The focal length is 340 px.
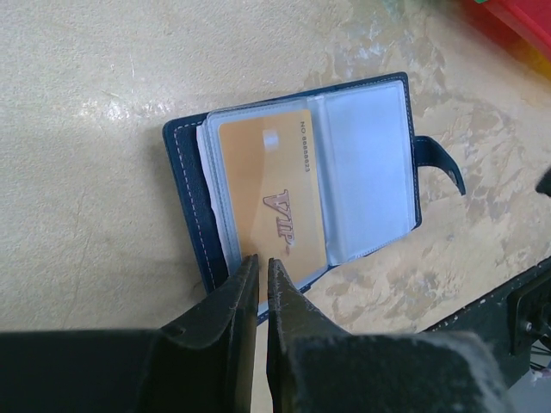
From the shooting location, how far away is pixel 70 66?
4.82 inches

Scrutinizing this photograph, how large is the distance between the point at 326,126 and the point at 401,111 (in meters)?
0.057

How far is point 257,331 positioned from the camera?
0.185m

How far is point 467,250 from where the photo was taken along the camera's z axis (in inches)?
11.28

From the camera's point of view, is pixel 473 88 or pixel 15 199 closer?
pixel 15 199

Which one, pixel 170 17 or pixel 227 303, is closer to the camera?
pixel 227 303

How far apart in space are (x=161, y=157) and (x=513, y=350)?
1.303 ft

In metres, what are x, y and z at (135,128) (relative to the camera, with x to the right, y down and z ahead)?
(-0.060, -0.033, 0.137)

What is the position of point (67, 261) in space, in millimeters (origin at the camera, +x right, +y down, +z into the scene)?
(-85, 21, 132)

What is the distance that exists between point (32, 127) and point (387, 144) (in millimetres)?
171

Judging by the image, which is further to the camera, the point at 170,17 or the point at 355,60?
the point at 355,60

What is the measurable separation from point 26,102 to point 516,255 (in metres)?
0.405

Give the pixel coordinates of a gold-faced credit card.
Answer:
[267,185]

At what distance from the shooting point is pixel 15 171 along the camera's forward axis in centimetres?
11.9

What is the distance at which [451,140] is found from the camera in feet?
0.823

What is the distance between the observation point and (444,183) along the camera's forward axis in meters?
0.255

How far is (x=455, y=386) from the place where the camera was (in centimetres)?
3.0

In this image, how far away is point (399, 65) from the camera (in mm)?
210
